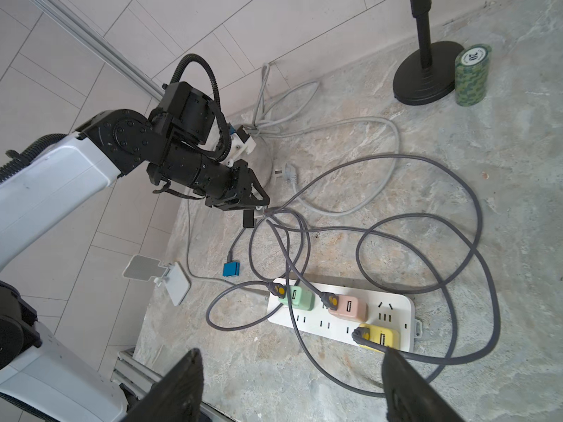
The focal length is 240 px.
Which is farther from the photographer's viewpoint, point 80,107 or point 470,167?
point 80,107

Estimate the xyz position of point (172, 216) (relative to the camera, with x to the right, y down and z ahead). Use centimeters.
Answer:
(-37.1, 2.1, 82.0)

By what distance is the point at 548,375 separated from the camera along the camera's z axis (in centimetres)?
22.7

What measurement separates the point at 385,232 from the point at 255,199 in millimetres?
243

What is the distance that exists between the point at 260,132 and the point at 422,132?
36.7cm

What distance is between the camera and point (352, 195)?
43.7 centimetres

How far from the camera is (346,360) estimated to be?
1.114 feet

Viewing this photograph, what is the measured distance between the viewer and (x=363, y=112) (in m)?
0.493

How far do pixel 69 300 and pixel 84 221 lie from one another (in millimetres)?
192

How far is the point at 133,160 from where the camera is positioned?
319 millimetres

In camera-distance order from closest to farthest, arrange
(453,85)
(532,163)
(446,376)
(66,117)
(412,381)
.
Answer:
1. (412,381)
2. (446,376)
3. (532,163)
4. (453,85)
5. (66,117)

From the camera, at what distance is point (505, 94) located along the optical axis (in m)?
0.353

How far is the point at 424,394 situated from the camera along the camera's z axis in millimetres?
65

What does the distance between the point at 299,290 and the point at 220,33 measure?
58.0 centimetres

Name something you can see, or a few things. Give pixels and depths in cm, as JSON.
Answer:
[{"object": "white power strip", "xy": [396, 310], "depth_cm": 30.3}]

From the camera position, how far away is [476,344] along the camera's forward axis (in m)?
0.266

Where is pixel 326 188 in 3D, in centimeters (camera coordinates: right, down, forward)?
(9.1, -4.0, 47.6)
